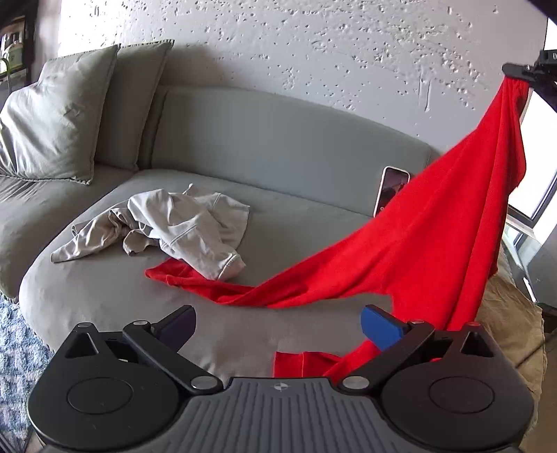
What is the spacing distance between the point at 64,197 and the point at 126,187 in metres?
0.207

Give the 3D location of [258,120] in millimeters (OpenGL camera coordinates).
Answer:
(-71, 373, -714)

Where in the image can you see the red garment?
(435, 244)

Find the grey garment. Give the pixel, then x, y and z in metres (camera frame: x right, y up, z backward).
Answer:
(181,226), at (-0.184, 0.034, -0.448)

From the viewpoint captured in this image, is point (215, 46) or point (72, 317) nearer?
point (72, 317)

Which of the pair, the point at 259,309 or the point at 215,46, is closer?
the point at 259,309

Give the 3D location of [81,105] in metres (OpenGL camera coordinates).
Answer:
(-0.619, 0.431, -0.530)

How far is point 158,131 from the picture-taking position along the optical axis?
0.759 metres

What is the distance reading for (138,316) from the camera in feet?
1.154

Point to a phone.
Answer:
[390, 195]

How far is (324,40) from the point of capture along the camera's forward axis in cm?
60.7

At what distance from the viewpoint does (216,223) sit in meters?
0.545

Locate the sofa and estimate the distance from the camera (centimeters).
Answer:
(278, 139), 72.0 centimeters

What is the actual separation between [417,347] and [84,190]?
0.843 metres

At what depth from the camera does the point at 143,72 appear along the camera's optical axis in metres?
0.624

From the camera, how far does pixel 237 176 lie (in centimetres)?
76.5

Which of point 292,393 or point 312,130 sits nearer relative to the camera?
point 292,393

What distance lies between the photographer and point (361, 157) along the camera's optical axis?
699 millimetres

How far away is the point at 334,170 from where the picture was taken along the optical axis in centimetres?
72.0

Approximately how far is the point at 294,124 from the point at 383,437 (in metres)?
0.772

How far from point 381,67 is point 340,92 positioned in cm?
16.2
